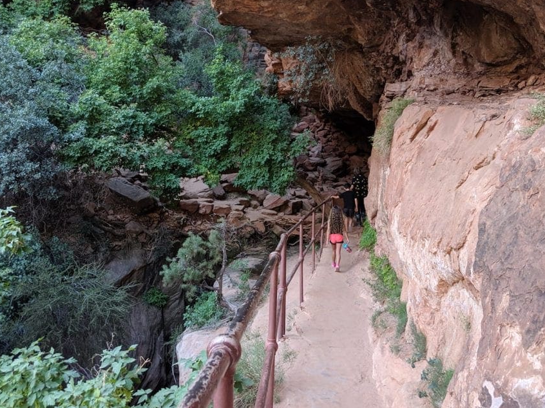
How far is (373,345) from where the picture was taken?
4.57m

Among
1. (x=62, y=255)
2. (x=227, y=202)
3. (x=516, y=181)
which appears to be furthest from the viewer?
(x=227, y=202)

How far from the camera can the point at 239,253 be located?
10.9m

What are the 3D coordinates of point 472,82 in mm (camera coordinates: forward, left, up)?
(6069, -2905, 1764)

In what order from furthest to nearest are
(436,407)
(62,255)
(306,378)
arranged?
(62,255) → (306,378) → (436,407)

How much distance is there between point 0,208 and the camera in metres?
7.91

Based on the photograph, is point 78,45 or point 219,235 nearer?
point 219,235

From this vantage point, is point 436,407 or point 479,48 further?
point 479,48

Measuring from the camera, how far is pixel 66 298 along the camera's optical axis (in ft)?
26.1

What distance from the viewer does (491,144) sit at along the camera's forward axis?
3272 millimetres

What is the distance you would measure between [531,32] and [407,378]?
13.6 ft

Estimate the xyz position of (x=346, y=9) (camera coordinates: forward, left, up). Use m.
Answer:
(7.33, -1.31, 3.41)

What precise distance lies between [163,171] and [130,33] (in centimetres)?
341

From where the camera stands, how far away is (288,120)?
10.2 metres

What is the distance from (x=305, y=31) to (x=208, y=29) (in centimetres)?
1028

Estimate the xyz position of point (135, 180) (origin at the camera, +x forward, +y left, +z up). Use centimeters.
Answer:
(1233, 395, 69)

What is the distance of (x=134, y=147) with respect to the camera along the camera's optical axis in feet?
29.2

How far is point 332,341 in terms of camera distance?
4578 mm

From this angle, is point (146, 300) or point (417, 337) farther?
point (146, 300)

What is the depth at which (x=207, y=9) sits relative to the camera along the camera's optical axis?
58.4ft

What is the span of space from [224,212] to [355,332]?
324 inches

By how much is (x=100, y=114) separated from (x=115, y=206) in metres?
3.27

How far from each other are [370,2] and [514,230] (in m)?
5.64
